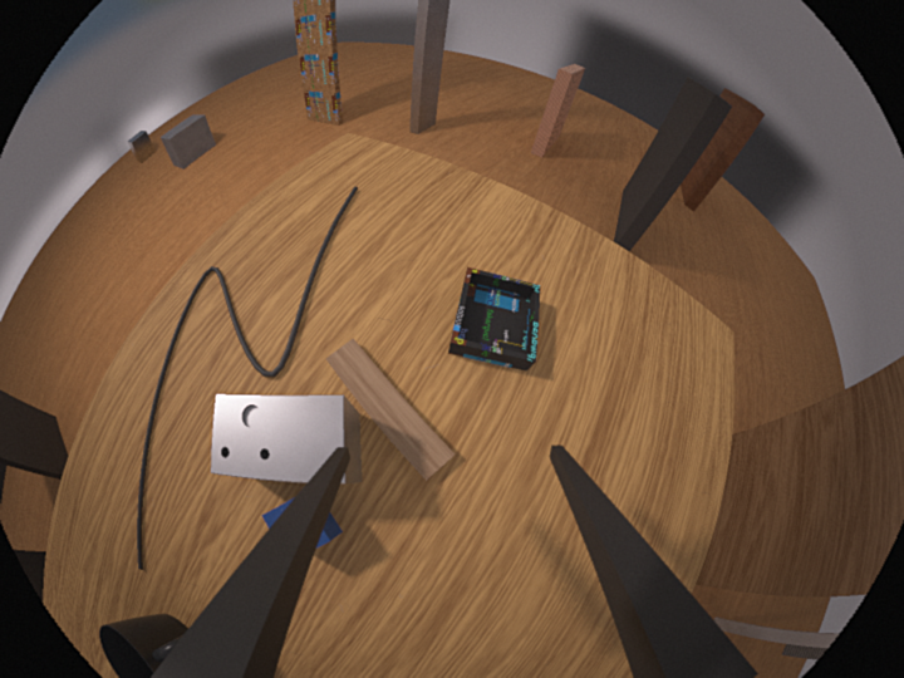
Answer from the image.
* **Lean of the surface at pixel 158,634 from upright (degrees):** 4°
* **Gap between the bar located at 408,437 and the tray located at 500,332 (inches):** 1.9 in
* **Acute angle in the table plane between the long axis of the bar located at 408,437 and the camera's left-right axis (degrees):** 47°
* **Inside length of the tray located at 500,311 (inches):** 2.4 in
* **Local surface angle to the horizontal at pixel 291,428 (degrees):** 0°
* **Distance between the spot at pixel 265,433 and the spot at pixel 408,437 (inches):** 3.6 in
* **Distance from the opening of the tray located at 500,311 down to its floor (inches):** 0.6 in
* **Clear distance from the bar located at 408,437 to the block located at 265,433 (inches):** 0.2 in
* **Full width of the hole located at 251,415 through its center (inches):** 0.5 in
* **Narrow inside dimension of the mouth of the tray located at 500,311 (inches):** 2.2 in
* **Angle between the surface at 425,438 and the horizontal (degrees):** 0°
